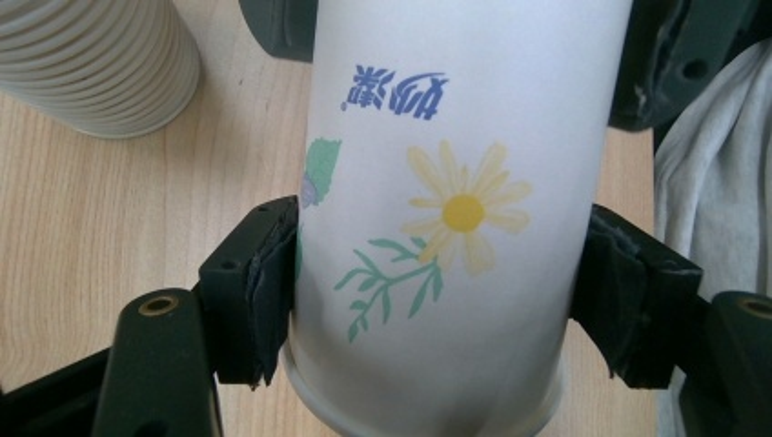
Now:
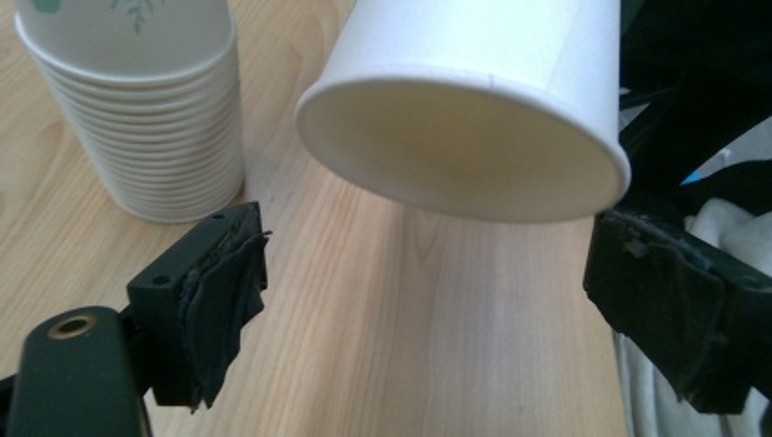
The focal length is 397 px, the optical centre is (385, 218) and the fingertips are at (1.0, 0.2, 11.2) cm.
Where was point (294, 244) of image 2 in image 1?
[278, 135]
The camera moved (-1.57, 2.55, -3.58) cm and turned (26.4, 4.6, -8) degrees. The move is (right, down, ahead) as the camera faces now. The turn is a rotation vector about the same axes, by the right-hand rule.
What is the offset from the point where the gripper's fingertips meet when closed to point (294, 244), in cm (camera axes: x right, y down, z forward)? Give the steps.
In image 1: (278, 135)
Lens distortion: small
Corrected for the turn = (278, 135) rotated by (-26.4, -4.6, 8) degrees = (242, 304)
Shift in y = 304 - 244 = 60 px
Pixels from centre = 304 - 218 = 86 px
Depth = (focal length · move down - pixels from centre · move ahead) / shift = (397 · 2.55 - 86 · (-3.58)) / 60 = (1012.35 - (-307.88)) / 60 = 1320.23 / 60 = 22.0 cm
Right of the camera = (x - centre x) · depth / focal length = (294 - 385) · 22.0 / 397 = -5.0 cm
Down from the camera = (y - centre y) · depth / focal length = (244 - 218) · 22.0 / 397 = 1.4 cm
From the fingertips = (right, down, depth) - fingertips = (-5.0, 1.4, 22.0) - (1.0, 0.2, 11.2) = (-6.0, 1.2, 10.8) cm
If I closed now, would that point be between the fingertips? no
